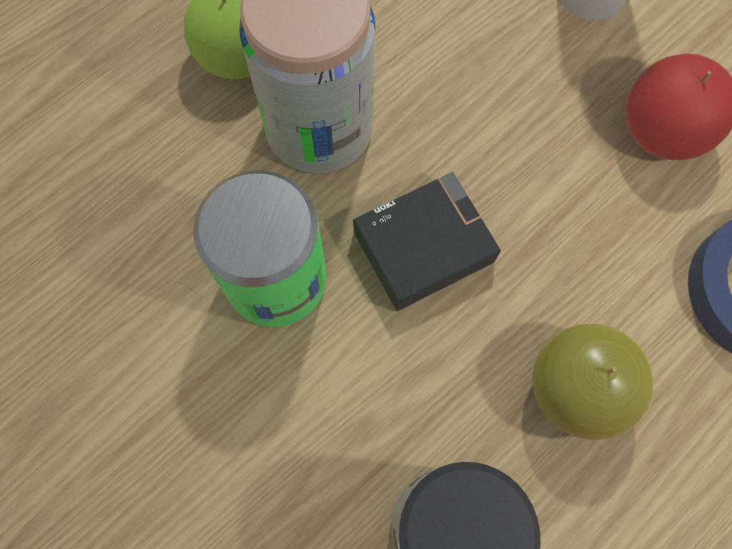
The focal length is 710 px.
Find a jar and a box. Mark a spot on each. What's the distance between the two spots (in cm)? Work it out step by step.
Jar: at (312, 78), depth ≈ 42.7 cm
Box: at (425, 241), depth ≈ 50.4 cm
Offset in the image plane ≈ 12.0 cm
Depth offset = 50.4 − 42.7 = 7.7 cm
Total distance = √(offset in the image plane² + depth offset²) = √(12.0² + 7.7²) = 14.3 cm
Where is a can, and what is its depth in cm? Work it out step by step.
Pixel: (262, 246)
Edge pixels: (216, 280), (316, 214)
Size in pixels = √((316 − 216)² + (280 − 214)²) = 120 px
Real size ≈ 7.0 cm
Distance = focal length × real size / size in pixels = 710 × 7.0 / 120 = 41.4 cm
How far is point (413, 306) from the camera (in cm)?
51.9
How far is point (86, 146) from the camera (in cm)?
55.7
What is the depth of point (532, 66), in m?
0.580
